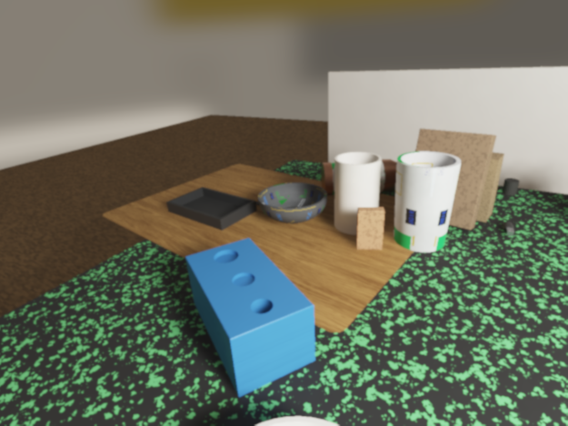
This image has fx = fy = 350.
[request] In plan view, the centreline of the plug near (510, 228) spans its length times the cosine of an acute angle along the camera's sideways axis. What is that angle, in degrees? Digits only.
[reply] 68
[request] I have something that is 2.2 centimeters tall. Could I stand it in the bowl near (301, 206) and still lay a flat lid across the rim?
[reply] Yes
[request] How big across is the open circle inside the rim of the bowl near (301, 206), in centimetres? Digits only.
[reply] 10.6
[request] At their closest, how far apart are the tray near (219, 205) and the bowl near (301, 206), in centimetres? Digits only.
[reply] 1.5
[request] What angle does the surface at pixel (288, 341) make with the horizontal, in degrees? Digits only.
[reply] 90
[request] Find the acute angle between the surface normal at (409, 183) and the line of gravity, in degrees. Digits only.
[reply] 88
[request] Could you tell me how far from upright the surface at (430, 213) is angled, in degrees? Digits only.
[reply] 2
